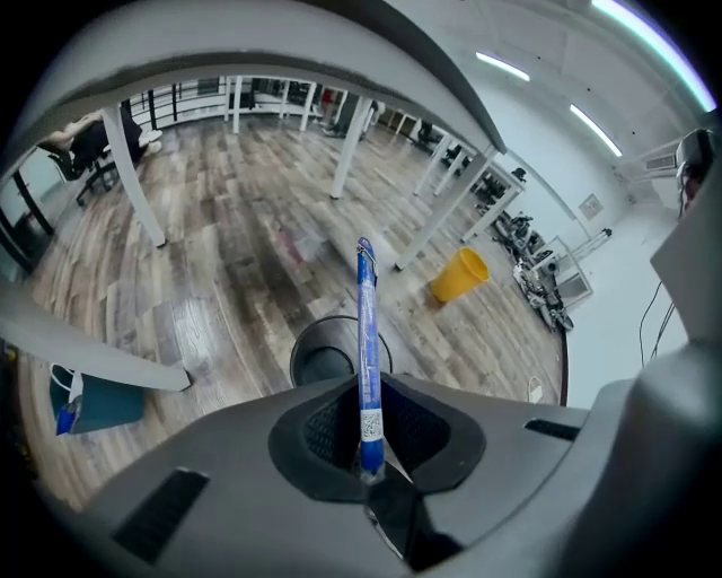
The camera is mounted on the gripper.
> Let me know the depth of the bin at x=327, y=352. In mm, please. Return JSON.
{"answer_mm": 611}
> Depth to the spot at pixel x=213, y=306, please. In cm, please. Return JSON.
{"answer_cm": 53.1}
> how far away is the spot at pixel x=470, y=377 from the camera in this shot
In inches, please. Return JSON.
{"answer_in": 31.9}
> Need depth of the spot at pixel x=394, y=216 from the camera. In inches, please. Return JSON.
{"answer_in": 51.4}
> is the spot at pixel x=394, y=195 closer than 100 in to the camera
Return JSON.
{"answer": true}
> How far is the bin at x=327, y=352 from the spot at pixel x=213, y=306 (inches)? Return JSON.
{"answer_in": 19.1}
